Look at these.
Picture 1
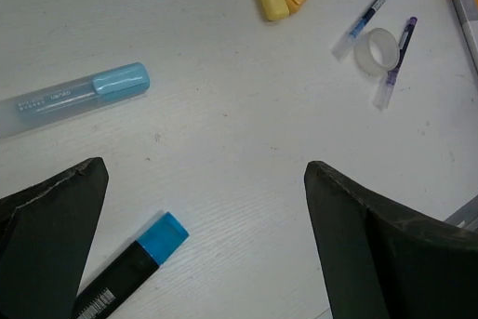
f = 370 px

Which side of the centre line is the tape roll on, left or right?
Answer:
right
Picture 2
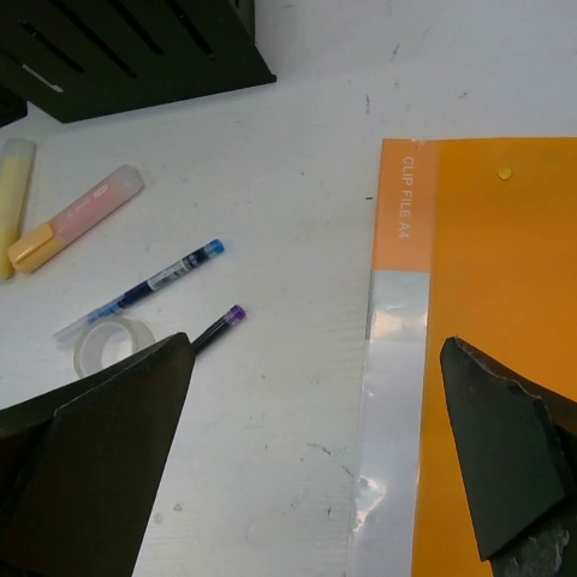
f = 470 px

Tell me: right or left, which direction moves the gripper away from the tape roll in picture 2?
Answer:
right
